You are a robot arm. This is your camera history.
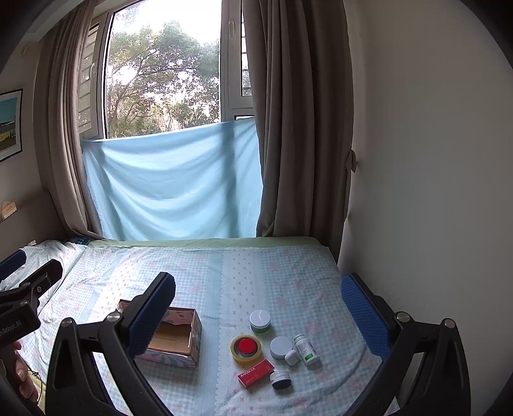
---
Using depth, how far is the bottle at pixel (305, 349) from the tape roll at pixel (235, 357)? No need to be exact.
213 mm
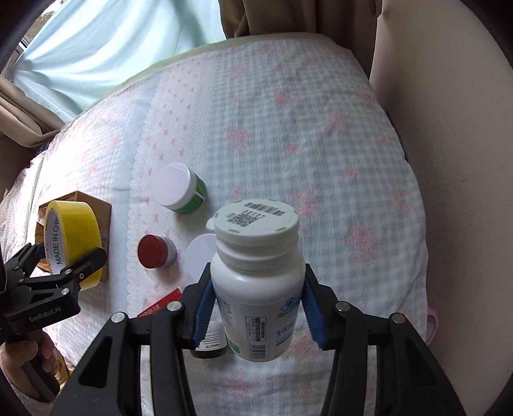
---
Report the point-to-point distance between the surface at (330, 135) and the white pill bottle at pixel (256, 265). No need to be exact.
282 mm
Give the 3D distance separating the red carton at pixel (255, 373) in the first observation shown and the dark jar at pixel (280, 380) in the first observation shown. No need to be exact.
76 mm
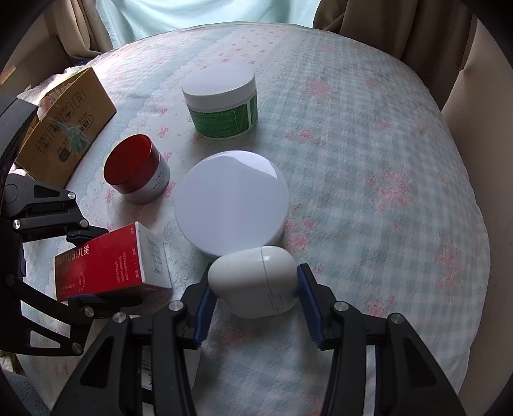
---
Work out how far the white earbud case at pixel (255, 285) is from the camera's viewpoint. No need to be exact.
89 mm
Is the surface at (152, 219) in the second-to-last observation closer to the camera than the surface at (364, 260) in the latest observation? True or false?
False
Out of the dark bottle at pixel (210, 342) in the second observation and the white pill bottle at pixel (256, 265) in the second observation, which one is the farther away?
The dark bottle
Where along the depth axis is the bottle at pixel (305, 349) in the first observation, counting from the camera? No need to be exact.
492 mm
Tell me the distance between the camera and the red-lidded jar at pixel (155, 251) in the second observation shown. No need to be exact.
263 mm
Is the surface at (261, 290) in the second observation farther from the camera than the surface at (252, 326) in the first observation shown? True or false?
False
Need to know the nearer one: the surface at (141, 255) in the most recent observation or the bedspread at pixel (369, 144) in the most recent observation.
The surface at (141, 255) in the most recent observation
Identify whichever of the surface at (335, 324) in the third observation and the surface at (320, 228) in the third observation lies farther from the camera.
The surface at (320, 228) in the third observation
